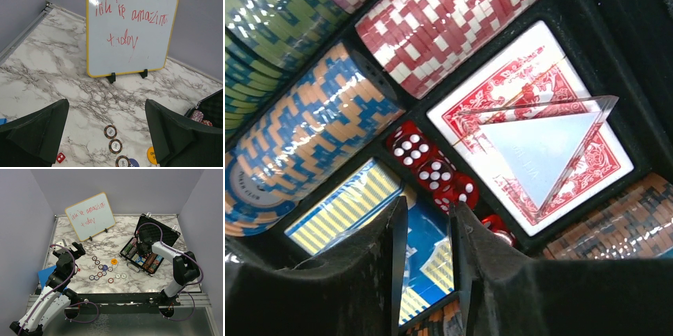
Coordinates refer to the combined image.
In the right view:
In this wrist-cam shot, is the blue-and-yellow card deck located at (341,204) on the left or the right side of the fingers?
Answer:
Should be left.
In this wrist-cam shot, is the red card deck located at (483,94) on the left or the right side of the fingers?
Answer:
Should be right.
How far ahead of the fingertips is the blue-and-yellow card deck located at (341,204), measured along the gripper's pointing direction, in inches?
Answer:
About 0.2 inches along the axis.
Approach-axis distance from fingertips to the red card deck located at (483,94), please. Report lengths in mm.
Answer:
Approximately 35 millimeters.
